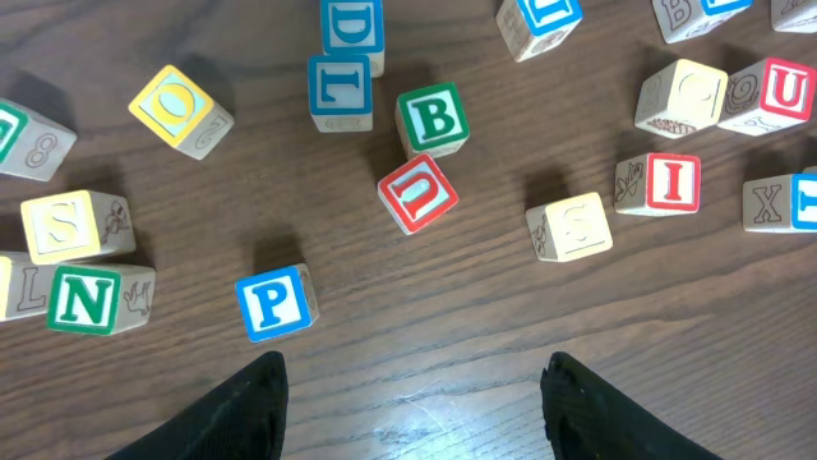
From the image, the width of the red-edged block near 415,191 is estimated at 3.1 centimeters.
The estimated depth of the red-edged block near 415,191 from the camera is 20.3 centimeters.
